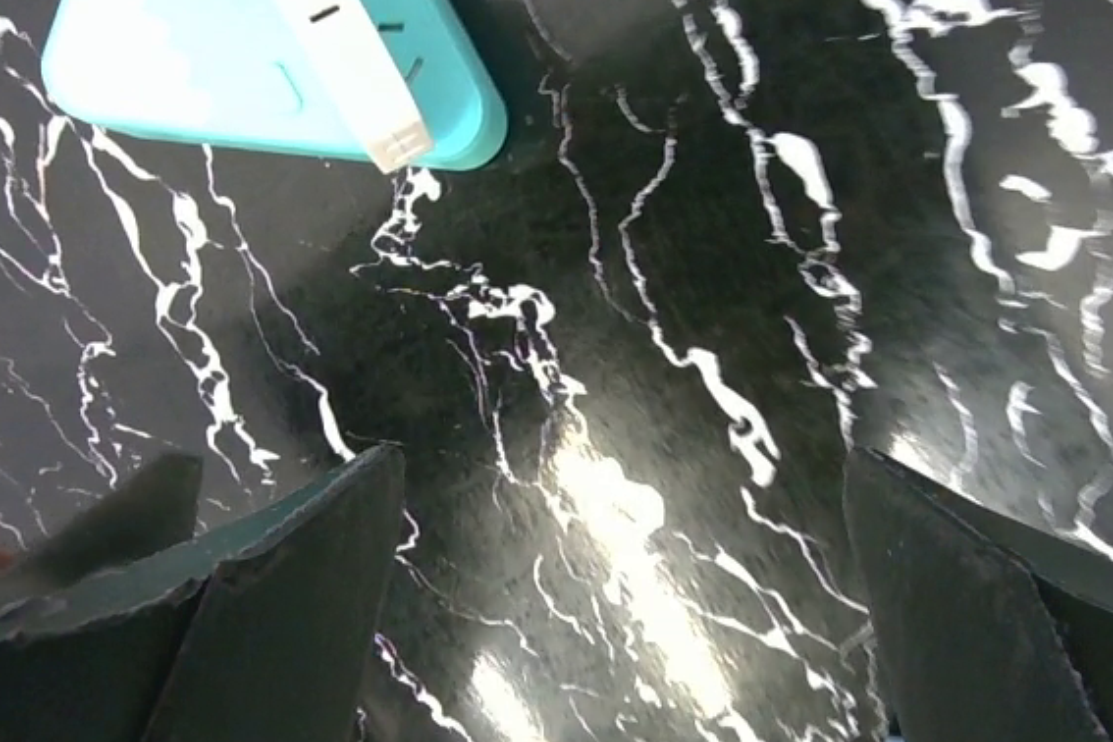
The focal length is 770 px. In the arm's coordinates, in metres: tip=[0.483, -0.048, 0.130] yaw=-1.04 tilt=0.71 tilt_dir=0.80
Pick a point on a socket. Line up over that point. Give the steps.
Socket: pixel (179, 40)
Going straight down, the gripper lands at: (703, 361)
Error right in the image ~ -0.148 m
Error up in the image ~ 0.101 m
Image right, in the arm's axes = (cos(yaw), sin(yaw)) = (cos(-1.04), sin(-1.04)) = (0.506, -0.862)
Image up, in the arm's axes = (-sin(yaw), cos(yaw)) = (0.862, 0.506)
Move = error right * image right + error up * image up = -0.148 * (0.506, -0.862) + 0.101 * (0.862, 0.506) = (0.012, 0.179) m
Target = tip + move = (0.483, -0.048) + (0.012, 0.179) = (0.495, 0.131) m
Length of the move = sqrt(0.012**2 + 0.179**2) = 0.179 m
Lined up before the move (within 0.02 m)? 0.179 >= 0.02, so no
